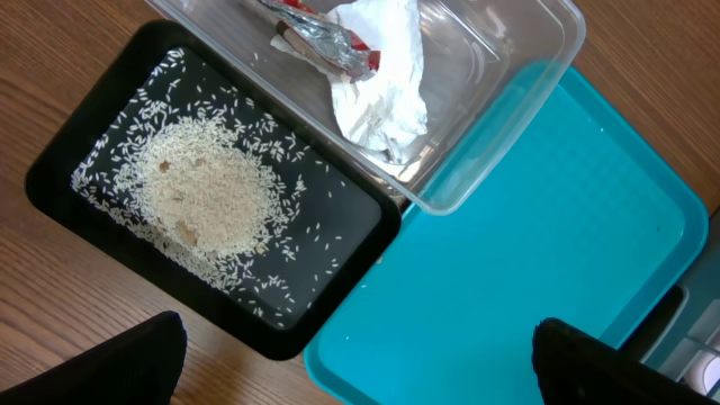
Tell me if the spot at column 145, row 151 is beyond 14 centimeters from the camera. (yes/no) -> yes
Tell me if the spot at column 471, row 387 is beyond 80 centimeters from the camera. (yes/no) -> no
Tell me if the spot at column 548, row 289 is beyond 18 centimeters from the camera. (yes/no) -> yes
